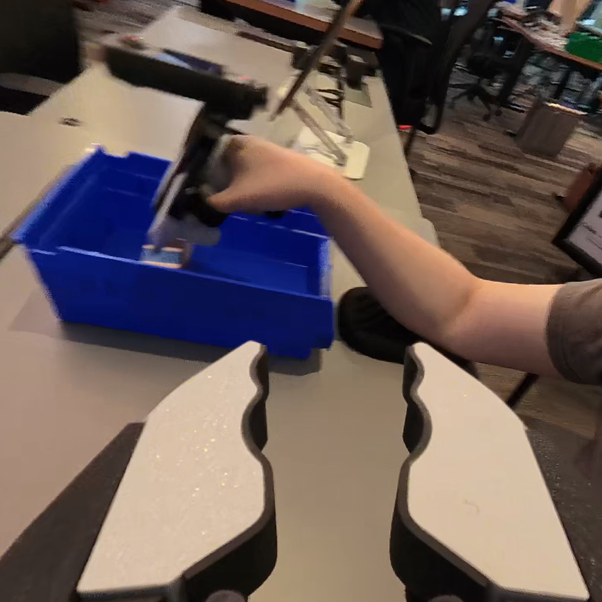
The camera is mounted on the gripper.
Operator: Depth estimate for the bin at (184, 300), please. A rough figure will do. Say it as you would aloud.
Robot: forty-three centimetres
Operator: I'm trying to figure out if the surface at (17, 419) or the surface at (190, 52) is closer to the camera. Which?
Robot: the surface at (17, 419)
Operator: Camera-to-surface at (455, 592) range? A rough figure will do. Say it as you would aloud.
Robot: six centimetres
